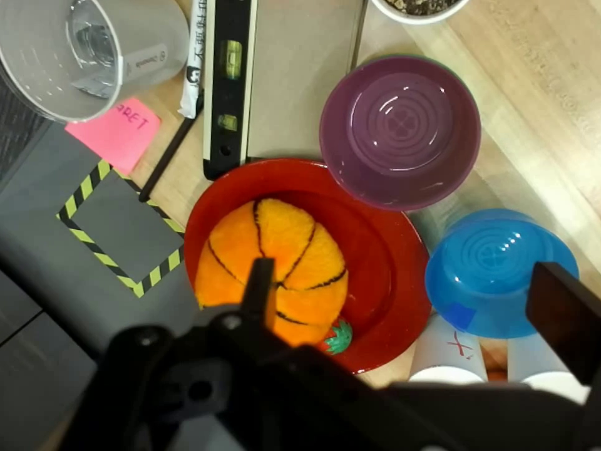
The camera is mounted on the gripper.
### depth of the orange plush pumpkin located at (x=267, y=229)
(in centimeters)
Roughly 38.8 cm from the viewpoint.

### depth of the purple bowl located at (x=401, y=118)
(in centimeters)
Roughly 38.3 cm from the viewpoint.

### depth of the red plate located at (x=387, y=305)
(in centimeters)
Roughly 48.0 cm from the viewpoint.

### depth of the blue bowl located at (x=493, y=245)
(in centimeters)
Roughly 42.3 cm from the viewpoint.

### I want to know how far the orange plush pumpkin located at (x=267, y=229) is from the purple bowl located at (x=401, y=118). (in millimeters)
They're about 146 mm apart.

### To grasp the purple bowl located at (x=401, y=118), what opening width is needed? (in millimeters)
It measures about 119 mm.

